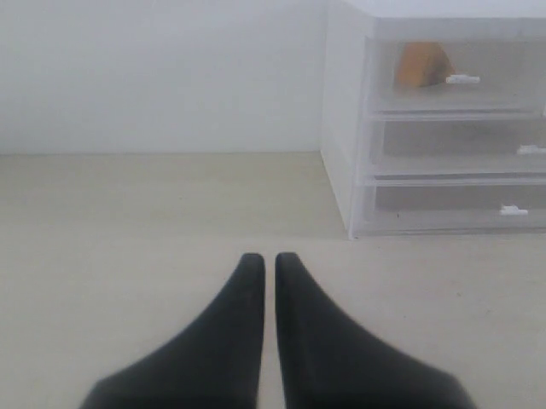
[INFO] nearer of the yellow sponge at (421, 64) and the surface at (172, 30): the yellow sponge at (421, 64)
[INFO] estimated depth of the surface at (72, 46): 628mm
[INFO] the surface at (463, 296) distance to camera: 402mm
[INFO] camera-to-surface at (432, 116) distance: 425mm
